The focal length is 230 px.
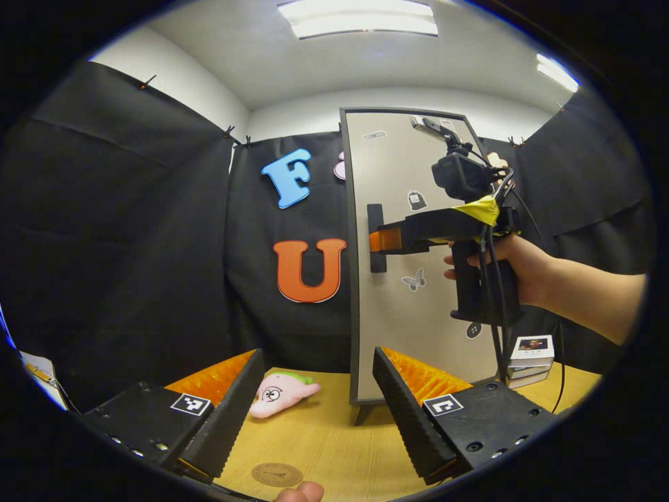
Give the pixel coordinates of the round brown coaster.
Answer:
(277, 474)

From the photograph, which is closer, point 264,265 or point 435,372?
point 435,372

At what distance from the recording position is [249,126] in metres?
1.62

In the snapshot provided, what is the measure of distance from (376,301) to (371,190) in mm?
268

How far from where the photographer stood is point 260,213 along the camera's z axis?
99.1 cm

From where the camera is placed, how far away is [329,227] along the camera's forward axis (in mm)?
941

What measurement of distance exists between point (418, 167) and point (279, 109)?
5.947 ft

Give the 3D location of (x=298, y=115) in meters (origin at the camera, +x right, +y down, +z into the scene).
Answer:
(-0.287, -1.289, 1.529)

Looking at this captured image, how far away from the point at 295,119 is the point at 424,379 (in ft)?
6.47

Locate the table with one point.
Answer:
(328, 439)

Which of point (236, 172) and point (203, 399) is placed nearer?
point (203, 399)

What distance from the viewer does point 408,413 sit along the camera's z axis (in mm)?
74

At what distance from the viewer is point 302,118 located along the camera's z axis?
1513 mm

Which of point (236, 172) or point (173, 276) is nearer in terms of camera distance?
point (173, 276)

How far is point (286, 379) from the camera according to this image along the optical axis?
20.74 inches

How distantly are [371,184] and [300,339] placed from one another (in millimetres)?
748

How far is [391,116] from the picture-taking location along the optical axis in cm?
50.2

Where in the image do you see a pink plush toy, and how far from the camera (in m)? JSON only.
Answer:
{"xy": [281, 392], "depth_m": 0.479}

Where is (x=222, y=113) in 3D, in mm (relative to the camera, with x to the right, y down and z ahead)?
(-916, -1312, 1349)

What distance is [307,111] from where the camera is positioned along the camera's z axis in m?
1.52
